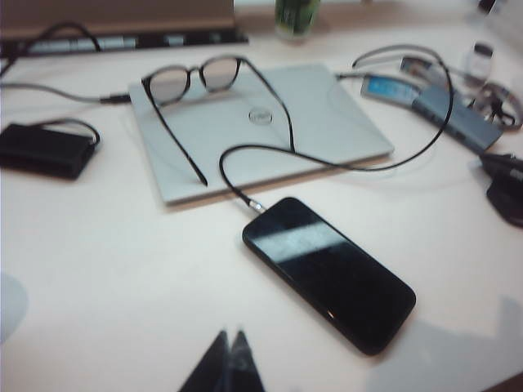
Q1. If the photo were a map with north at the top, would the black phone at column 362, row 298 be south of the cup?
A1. Yes.

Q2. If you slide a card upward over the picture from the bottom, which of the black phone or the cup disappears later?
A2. The cup.

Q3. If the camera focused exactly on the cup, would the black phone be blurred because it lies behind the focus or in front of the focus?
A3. In front of the focus.

